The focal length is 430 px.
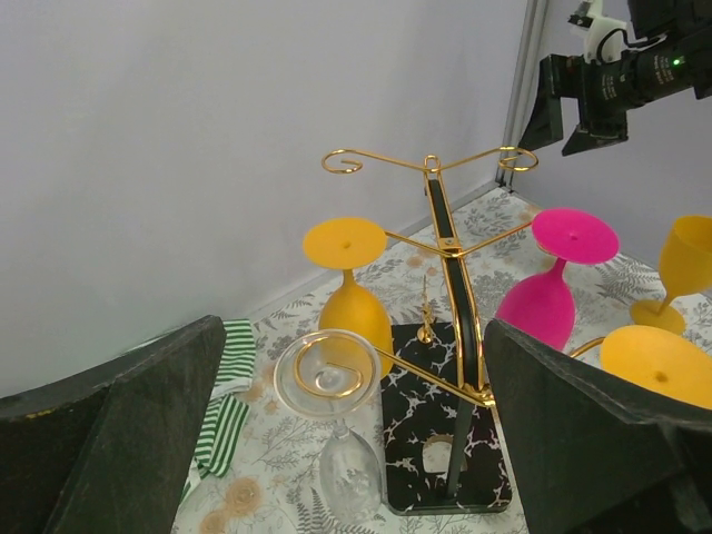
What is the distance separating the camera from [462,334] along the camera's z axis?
326 millimetres

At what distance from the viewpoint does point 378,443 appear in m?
0.550

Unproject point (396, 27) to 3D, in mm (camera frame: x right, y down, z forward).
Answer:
(54, -350, 611)

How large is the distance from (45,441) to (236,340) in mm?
612

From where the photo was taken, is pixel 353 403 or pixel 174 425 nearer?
pixel 174 425

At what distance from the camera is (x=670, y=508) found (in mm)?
63

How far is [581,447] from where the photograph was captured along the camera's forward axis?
0.278 ft

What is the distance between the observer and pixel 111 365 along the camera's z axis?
98mm

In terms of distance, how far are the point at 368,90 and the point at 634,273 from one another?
0.539m

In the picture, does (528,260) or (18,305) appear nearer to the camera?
(18,305)

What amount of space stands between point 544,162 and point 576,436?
91.6cm

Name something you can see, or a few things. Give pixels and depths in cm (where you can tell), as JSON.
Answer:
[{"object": "rack", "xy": [456, 300], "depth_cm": 34.3}, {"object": "glass", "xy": [348, 473]}]

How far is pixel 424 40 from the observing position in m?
0.653

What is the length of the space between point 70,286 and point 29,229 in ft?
0.290

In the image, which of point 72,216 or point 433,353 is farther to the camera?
point 433,353

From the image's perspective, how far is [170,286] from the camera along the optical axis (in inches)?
24.09

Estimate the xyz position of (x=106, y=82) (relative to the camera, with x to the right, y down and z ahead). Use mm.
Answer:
(-256, -193, 434)

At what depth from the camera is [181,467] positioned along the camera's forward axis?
0.117 metres
